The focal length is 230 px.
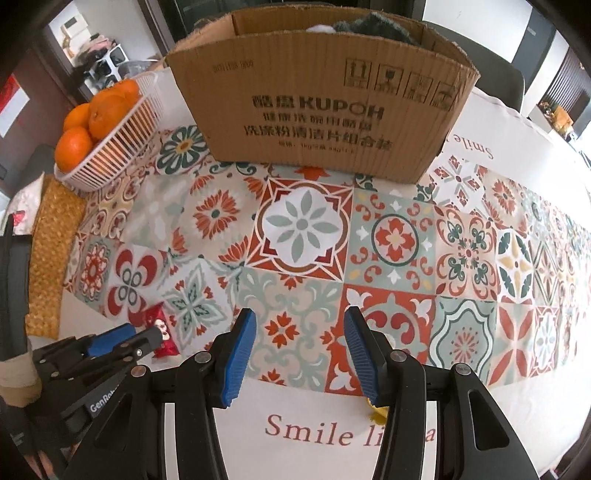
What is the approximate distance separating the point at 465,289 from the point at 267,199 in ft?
0.742

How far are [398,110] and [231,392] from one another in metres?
0.194

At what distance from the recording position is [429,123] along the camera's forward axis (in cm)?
13.3

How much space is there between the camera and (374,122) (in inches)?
5.89

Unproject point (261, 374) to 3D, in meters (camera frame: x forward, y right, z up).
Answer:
(0.179, -0.033, -0.106)

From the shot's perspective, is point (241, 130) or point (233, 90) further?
point (241, 130)

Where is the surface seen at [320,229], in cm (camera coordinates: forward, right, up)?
(21.4, 2.1, 2.3)

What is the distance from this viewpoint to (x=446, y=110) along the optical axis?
0.115 m

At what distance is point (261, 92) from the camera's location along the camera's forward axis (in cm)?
13.9

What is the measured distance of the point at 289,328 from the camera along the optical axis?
0.190m

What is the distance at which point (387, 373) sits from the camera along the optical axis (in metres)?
0.066

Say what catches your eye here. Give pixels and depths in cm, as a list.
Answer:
- open cardboard box [325, 107]: 14.7 cm

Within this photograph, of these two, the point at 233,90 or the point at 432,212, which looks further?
the point at 432,212

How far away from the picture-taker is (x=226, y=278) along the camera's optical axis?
0.206 m

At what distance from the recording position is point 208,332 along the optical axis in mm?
192

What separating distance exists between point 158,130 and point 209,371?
38.4 centimetres

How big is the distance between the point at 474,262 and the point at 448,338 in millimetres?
88

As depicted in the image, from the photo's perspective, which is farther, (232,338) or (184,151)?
(184,151)
